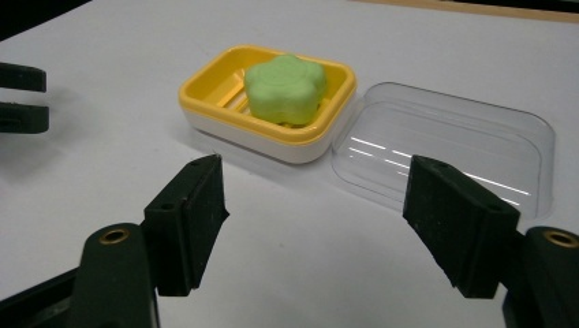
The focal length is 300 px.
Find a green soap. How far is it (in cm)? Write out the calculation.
Position in the image: (284, 88)
Opposite edges: (245, 76), (321, 101)
Apparent size = sqrt((321 - 245)^2 + (101 - 76)^2) = 80 px
Real size: about 6.2 cm
Depth = focal length * real size / apparent size = 300 * 6.2 / 80 = 23.2 cm
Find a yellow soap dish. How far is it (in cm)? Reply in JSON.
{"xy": [273, 129], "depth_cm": 19.9}
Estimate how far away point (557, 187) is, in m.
0.19
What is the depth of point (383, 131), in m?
0.23
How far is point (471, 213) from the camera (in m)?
0.07
